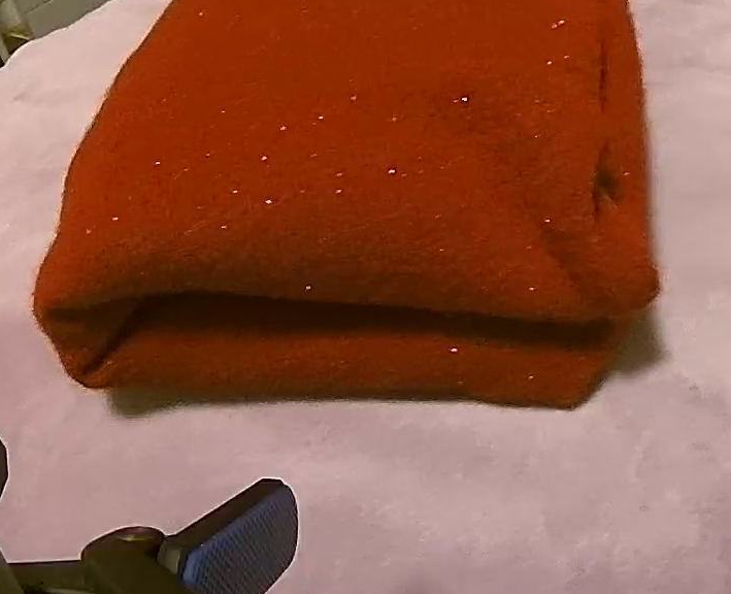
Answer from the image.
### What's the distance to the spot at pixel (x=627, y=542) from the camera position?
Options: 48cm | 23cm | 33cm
23cm

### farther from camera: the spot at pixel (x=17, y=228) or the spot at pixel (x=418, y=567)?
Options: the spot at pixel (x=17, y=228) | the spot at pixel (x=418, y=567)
the spot at pixel (x=17, y=228)

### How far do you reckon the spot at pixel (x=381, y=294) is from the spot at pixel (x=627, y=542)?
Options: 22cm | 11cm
11cm

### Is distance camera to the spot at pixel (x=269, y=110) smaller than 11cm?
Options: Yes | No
No

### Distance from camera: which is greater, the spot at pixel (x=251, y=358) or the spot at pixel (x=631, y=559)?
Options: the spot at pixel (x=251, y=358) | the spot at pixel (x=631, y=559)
the spot at pixel (x=251, y=358)

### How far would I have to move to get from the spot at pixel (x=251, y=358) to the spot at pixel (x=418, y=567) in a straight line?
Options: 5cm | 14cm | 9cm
9cm

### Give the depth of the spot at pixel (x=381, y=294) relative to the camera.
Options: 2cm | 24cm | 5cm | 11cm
24cm

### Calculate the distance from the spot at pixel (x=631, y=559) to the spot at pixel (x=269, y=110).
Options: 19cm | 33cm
19cm

